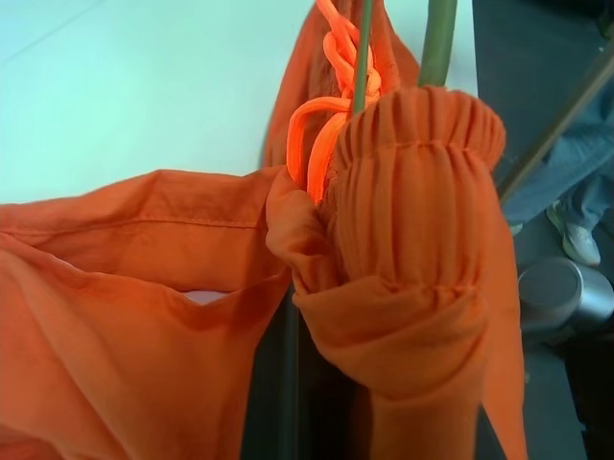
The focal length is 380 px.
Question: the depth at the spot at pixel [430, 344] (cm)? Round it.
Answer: Seen from the camera, the spot at pixel [430, 344] lies at a depth of 6 cm.

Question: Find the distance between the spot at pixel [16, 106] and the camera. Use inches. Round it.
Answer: From the lens, the spot at pixel [16, 106] is about 10 in away.

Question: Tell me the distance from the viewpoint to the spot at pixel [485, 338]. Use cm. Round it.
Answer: From the viewpoint of this photo, the spot at pixel [485, 338] is 6 cm away.

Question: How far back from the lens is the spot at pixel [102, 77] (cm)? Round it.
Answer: The estimated depth of the spot at pixel [102, 77] from the camera is 27 cm.

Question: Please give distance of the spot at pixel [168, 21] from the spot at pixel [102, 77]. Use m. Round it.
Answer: The real-world distance between the spot at pixel [168, 21] and the spot at pixel [102, 77] is approximately 0.10 m.

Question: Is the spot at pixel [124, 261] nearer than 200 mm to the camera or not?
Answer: Yes

